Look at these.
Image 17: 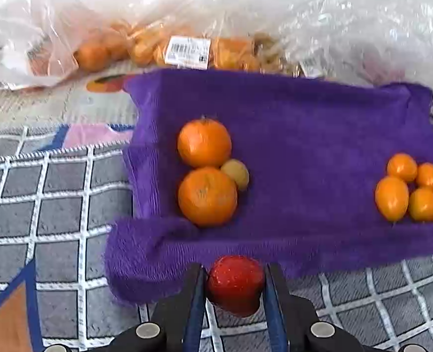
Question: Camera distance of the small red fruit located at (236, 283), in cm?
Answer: 10.4 cm

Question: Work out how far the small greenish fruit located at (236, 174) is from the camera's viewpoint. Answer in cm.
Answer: 23.2 cm

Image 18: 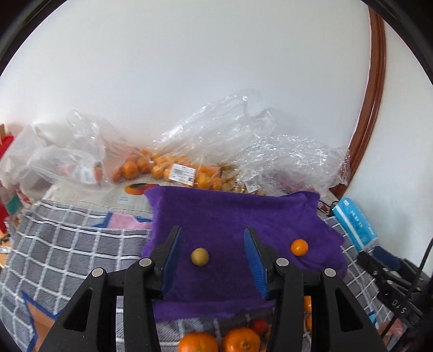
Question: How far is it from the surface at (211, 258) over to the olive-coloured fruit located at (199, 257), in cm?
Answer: 2.9 cm

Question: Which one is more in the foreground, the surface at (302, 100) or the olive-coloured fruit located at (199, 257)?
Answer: the olive-coloured fruit located at (199, 257)

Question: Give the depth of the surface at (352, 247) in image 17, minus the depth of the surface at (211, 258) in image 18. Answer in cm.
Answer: -3.9 cm

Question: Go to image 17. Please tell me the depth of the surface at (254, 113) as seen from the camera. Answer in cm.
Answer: 31.8 cm

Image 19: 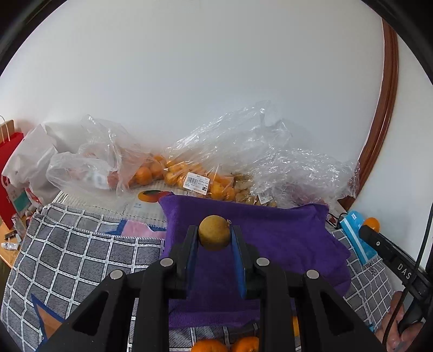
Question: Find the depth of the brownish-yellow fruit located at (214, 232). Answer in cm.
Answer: 10.6 cm

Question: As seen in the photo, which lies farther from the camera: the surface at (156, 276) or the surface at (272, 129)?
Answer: the surface at (272, 129)

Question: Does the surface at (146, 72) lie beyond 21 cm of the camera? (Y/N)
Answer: Y

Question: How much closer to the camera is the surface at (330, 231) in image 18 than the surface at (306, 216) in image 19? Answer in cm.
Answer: 6.3 cm

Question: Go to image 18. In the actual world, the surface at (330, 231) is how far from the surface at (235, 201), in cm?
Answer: 22.4 cm

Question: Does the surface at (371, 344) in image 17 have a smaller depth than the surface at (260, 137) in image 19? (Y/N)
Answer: Y

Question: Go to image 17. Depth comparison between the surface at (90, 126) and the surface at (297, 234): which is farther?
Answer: the surface at (90, 126)

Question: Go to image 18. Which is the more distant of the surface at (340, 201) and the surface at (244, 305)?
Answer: the surface at (340, 201)

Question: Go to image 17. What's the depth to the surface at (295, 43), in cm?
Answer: 34.9 cm

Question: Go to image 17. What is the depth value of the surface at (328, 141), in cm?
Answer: 30.5 cm

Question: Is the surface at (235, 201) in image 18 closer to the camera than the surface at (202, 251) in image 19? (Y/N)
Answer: N

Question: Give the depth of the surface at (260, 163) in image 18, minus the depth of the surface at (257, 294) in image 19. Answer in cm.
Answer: 29.7 cm

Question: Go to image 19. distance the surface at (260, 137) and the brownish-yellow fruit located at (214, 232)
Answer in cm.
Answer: 32.7 cm

